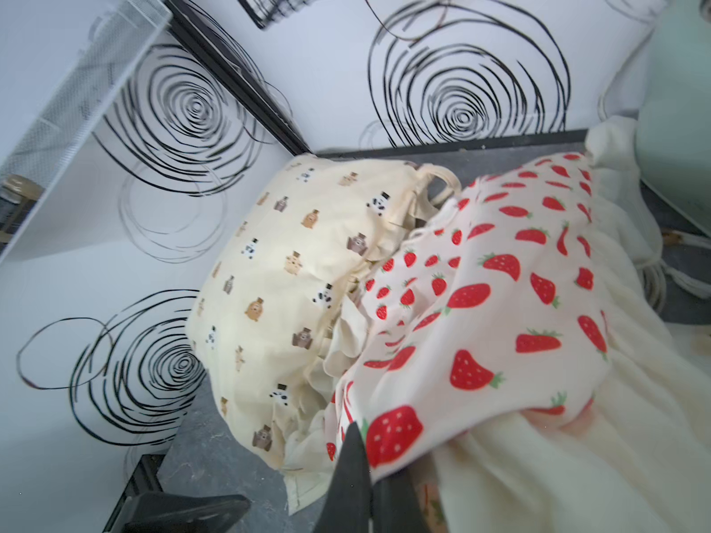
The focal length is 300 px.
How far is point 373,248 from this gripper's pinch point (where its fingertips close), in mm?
328

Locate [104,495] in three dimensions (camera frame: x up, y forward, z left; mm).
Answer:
(-424, 617, 496)

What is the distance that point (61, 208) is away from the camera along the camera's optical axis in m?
0.51

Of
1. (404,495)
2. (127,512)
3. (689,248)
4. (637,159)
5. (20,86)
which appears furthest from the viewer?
(20,86)

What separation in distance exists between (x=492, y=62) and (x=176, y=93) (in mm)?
562

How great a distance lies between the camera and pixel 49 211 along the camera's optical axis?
0.50 m

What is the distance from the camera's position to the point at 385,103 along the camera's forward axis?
54.6cm

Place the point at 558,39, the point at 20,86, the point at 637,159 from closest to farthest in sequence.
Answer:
the point at 637,159
the point at 558,39
the point at 20,86

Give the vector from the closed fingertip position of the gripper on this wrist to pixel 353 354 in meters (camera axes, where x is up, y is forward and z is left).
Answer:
(-0.044, 0.249, 0.007)

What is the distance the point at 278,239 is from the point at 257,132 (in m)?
0.37

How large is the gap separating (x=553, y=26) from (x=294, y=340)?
46.7cm

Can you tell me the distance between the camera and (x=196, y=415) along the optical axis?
0.61 m

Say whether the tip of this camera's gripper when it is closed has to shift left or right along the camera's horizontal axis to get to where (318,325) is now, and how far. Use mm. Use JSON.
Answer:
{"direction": "left", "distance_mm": 55}

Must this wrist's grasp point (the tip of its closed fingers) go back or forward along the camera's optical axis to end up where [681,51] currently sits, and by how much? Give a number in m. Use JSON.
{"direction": "forward", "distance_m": 0.101}

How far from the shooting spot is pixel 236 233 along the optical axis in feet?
1.79

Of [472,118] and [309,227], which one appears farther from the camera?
[472,118]

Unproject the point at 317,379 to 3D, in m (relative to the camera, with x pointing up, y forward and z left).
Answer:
(-0.146, 0.417, 0.052)

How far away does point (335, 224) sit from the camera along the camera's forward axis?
418mm

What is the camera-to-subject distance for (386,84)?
508 millimetres

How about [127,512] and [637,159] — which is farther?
[637,159]

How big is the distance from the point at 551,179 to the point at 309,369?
1.138ft

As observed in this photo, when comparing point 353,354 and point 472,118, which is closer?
point 353,354

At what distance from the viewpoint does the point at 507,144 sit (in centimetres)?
45.3

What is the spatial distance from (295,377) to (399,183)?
0.29 meters

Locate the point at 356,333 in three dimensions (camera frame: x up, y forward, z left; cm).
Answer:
(-7.3, 34.7, -0.2)

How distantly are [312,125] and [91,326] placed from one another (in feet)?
1.89

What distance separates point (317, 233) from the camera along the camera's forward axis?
42.4 cm
